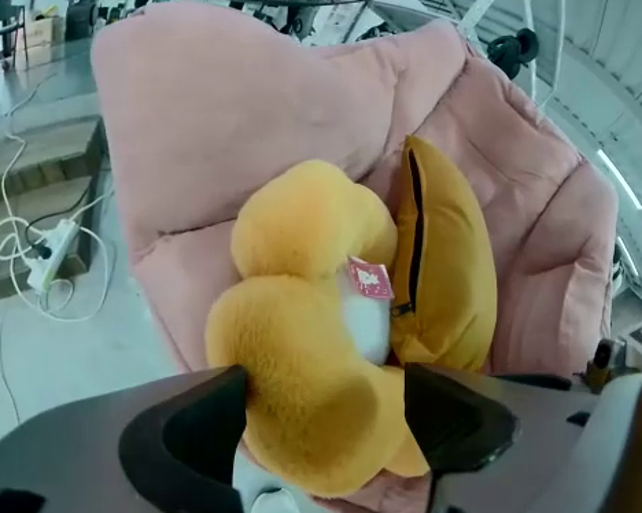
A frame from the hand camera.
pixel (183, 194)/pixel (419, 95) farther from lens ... pixel (419, 95)
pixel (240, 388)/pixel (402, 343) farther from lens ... pixel (402, 343)
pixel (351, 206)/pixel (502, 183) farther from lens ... pixel (502, 183)
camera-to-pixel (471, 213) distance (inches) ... 8.5
